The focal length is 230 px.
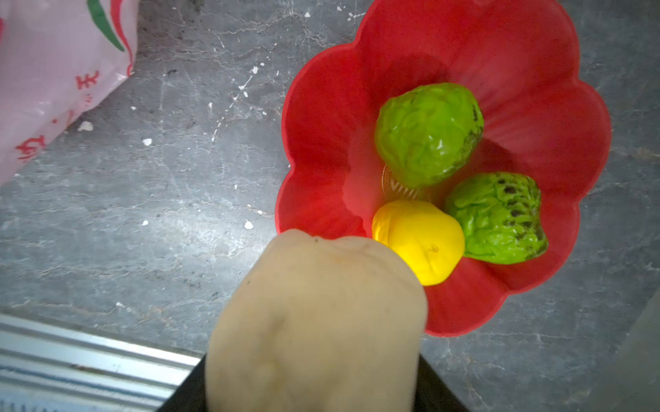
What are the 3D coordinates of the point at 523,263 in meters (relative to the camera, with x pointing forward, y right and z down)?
(0.204, 0.184, 0.048)

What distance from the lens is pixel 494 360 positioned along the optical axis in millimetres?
277

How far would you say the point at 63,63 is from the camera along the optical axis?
125mm

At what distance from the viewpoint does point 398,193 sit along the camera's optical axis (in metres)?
0.23

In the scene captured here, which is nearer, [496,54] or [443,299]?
[496,54]

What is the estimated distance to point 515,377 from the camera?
0.28m

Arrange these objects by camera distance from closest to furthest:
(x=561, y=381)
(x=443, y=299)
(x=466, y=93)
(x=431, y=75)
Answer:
(x=466, y=93) < (x=431, y=75) < (x=443, y=299) < (x=561, y=381)

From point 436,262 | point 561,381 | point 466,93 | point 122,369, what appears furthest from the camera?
point 561,381

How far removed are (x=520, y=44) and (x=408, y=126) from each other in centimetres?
10.8

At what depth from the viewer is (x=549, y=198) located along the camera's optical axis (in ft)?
0.64

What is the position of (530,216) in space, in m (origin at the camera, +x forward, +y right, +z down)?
(0.163, 0.152, 0.007)

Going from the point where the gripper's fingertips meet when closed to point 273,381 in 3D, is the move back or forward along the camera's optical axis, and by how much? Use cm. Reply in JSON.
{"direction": "back", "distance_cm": 3.9}

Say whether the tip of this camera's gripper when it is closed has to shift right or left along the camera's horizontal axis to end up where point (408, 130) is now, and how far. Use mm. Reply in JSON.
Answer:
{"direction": "right", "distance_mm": 62}

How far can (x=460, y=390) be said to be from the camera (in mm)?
284

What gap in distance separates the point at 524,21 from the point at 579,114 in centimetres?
7.8

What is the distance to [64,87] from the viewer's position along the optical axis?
0.13 metres

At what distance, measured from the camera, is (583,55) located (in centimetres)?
20.7

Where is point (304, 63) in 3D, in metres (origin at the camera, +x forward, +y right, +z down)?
(0.199, -0.010, -0.115)

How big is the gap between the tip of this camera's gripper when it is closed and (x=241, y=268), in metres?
0.16

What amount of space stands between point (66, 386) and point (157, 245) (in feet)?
0.66

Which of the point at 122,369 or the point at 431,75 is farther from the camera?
the point at 122,369

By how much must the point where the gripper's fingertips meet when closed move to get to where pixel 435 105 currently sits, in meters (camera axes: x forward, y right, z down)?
(0.050, 0.076, -0.110)

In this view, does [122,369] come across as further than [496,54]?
Yes

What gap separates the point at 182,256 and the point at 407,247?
0.21 meters

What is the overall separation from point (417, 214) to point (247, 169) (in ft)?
0.50

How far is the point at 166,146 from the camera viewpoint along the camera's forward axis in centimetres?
20.9

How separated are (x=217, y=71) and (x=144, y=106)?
0.07 meters
